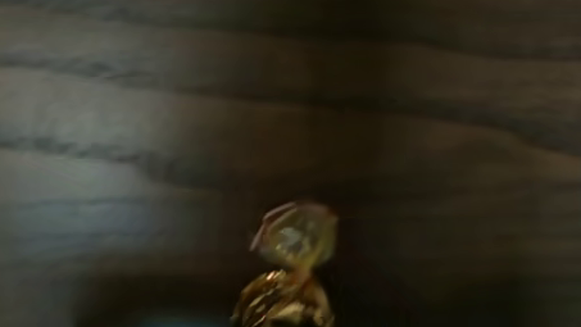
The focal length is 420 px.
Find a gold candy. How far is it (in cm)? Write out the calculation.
Position in the image: (282, 309)
Edge pixels: (237, 302), (334, 323)
Span in pixels = √((334 - 237)² + (323 - 302)²) = 99 px
Actual span ≈ 2.4 cm
Depth = focal length × actual span / span in pixels = 420 × 2.4 / 99 = 10.2 cm
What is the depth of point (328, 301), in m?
0.108
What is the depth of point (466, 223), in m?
0.105
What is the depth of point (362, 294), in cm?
10.8
